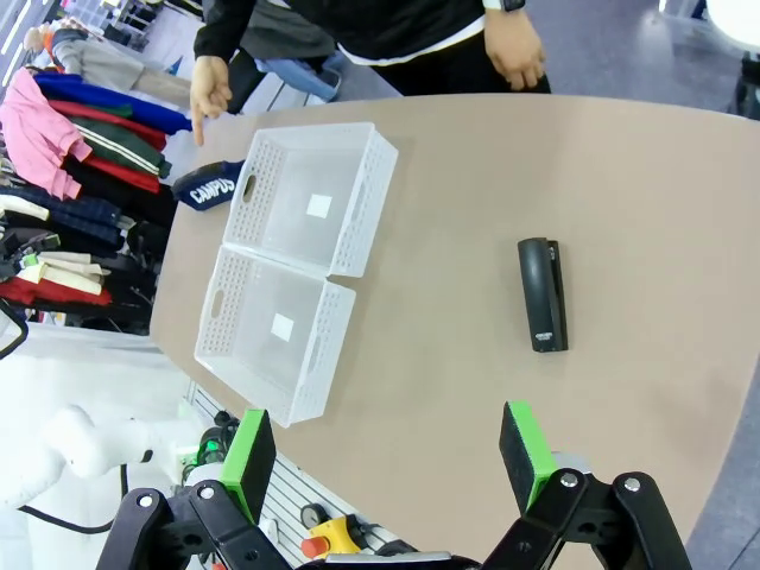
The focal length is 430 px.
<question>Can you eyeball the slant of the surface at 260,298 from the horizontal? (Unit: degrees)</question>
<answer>1°</answer>
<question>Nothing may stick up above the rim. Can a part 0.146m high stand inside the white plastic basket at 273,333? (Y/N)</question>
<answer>N</answer>
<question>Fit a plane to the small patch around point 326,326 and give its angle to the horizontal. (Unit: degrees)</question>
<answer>81°</answer>
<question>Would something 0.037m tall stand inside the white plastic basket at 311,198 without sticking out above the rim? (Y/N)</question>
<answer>Y</answer>
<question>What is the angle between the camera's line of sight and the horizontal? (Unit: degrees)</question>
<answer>51°</answer>
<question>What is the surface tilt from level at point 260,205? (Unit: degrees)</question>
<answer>77°</answer>
